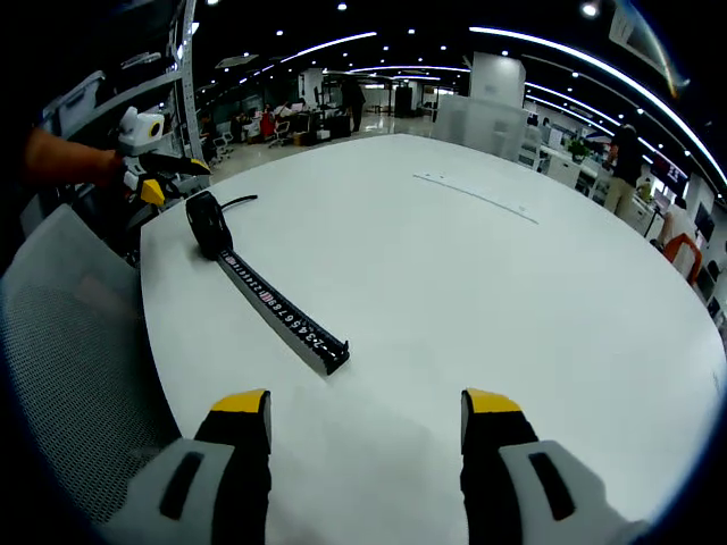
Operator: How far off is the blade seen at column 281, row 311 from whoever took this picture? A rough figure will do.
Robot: 21 cm.
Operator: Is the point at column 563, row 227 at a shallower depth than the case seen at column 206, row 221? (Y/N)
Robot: N.
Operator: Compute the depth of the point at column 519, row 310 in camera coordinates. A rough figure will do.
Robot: 23 cm.
